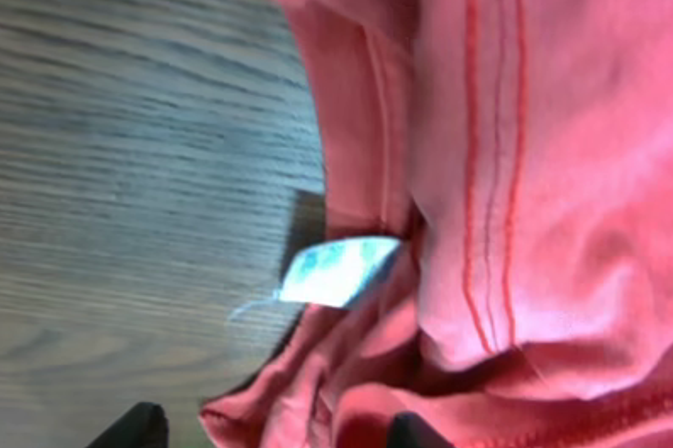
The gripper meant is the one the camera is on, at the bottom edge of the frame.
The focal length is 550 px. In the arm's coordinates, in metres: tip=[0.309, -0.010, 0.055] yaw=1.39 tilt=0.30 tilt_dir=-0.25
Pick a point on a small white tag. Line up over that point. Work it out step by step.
Small white tag: pixel (336, 267)
Where the gripper would land: (282, 197)
Gap right in the image ≈ 0.015 m
Gap up in the image ≈ -0.023 m
Image right, in the arm's axes = (cos(yaw), sin(yaw)) = (cos(1.39), sin(1.39)) = (0.180, 0.984)
Image up, in the arm's axes = (-sin(yaw), cos(yaw)) = (-0.984, 0.180)
Move = gap right * image right + gap up * image up = 0.015 * (0.180, 0.984) + (-0.023) * (-0.984, 0.180) = (0.025, 0.011) m
Target = tip + move = (0.309, -0.010) + (0.025, 0.011) = (0.334, 0.001) m
Distance to move = sqrt(0.025^2 + 0.011^2) = 0.027 m
Lined up already (within 0.02 m)? 0.027 >= 0.02, so no
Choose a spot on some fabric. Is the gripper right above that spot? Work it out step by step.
Fabric: pixel (567, 73)
Where the gripper would land: (282, 197)
Gap right in the image ≈ 0.054 m
Gap up in the image ≈ 0.041 m
Image right, in the arm's axes = (cos(yaw), sin(yaw)) = (cos(1.39), sin(1.39)) = (0.180, 0.984)
Image up, in the arm's axes = (-sin(yaw), cos(yaw)) = (-0.984, 0.180)
Move = gap right * image right + gap up * image up = 0.054 * (0.180, 0.984) + 0.041 * (-0.984, 0.180) = (-0.031, 0.061) m
Target = tip + move = (0.309, -0.010) + (-0.031, 0.061) = (0.278, 0.051) m
Distance to move = sqrt((-0.031)^2 + 0.061^2) = 0.068 m
Lined up (within 0.02 m)? 0.068 >= 0.02, so no
